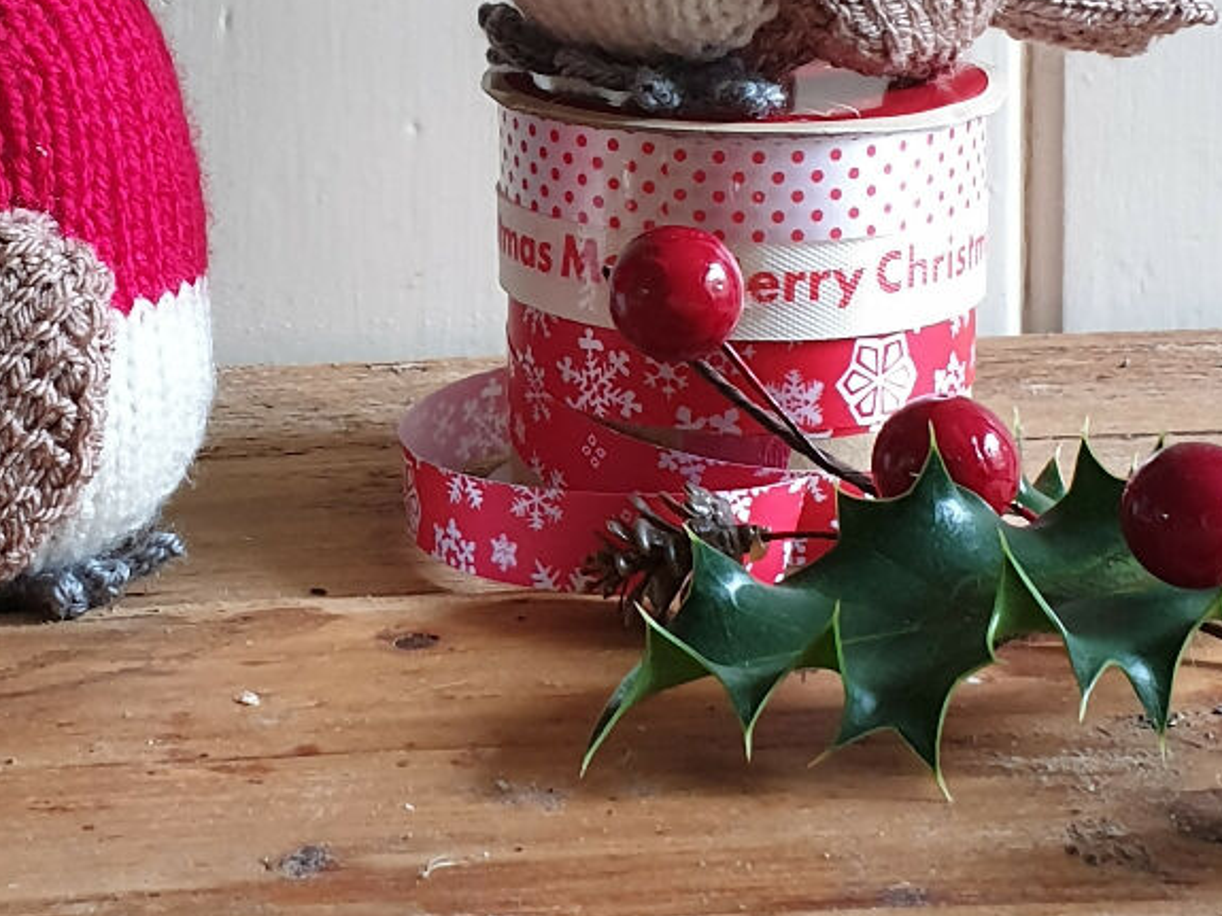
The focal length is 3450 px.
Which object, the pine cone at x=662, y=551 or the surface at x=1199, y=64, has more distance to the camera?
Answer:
the surface at x=1199, y=64
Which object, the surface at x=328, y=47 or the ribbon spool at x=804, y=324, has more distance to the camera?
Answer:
the surface at x=328, y=47
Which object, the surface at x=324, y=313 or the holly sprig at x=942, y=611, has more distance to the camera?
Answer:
the surface at x=324, y=313
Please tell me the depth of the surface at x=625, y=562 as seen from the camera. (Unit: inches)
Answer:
about 18.4 in
